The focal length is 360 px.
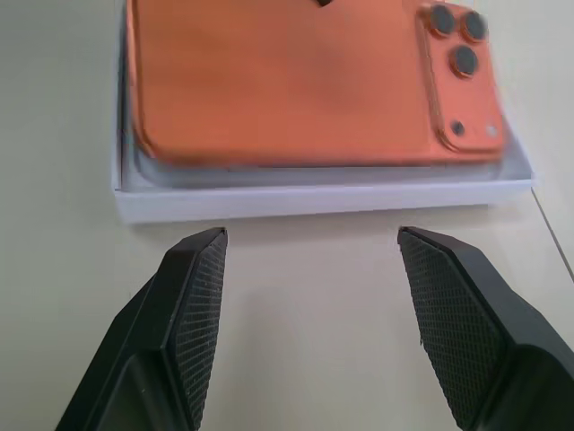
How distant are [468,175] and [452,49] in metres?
0.072

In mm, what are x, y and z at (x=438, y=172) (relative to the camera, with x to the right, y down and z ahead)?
(88, -24, 198)

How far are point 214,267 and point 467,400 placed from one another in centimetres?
5.9

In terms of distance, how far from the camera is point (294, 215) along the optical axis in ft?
0.526

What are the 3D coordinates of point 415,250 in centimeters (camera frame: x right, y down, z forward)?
(3.4, 0.9, 9.0)

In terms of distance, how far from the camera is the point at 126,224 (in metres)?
0.141

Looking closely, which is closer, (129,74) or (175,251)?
(175,251)

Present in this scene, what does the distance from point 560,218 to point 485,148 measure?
8.5 centimetres

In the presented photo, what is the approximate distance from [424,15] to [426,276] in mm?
172

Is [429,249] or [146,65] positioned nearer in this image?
[429,249]

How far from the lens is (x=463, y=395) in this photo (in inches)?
2.64

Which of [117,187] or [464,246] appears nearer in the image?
[464,246]

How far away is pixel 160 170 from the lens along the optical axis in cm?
14.0

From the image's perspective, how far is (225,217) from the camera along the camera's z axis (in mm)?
148

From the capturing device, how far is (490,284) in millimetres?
65

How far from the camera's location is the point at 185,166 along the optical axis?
0.131m

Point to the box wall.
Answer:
[315,201]

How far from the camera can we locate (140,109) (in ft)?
0.414
